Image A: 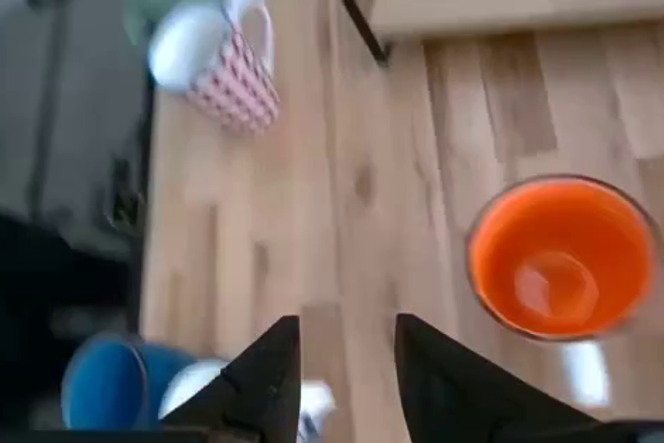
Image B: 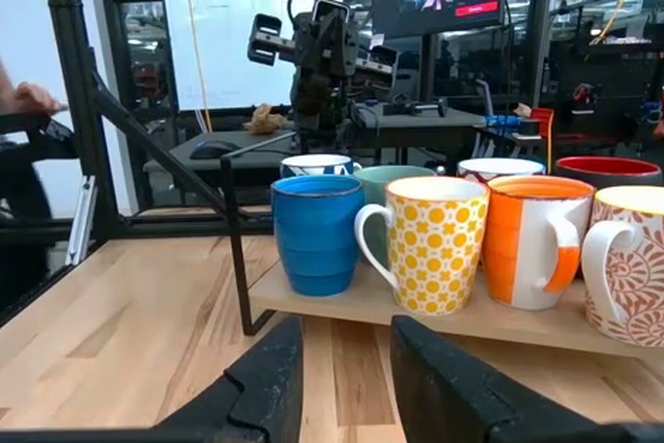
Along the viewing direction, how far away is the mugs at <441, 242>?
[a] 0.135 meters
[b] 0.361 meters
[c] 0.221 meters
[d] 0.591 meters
b
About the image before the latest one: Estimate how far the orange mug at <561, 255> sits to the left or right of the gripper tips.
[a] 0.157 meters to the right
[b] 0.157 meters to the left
a
